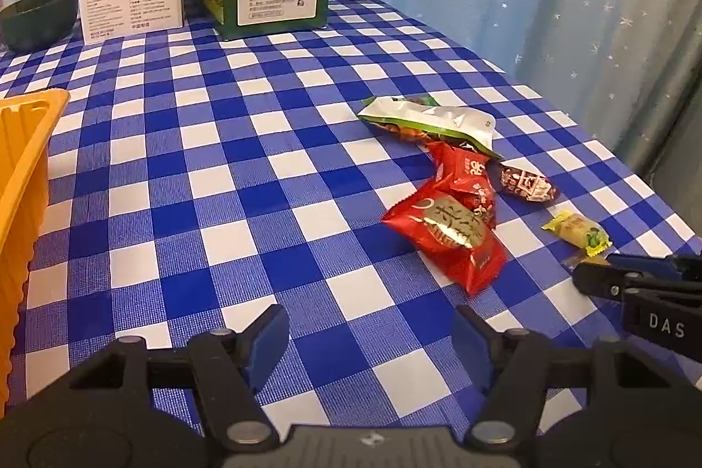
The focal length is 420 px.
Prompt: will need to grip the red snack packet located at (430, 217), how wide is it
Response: approx. 3.4 cm

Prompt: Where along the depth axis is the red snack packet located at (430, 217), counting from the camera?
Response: approx. 21.9 cm

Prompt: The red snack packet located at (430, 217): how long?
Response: approx. 6.8 cm

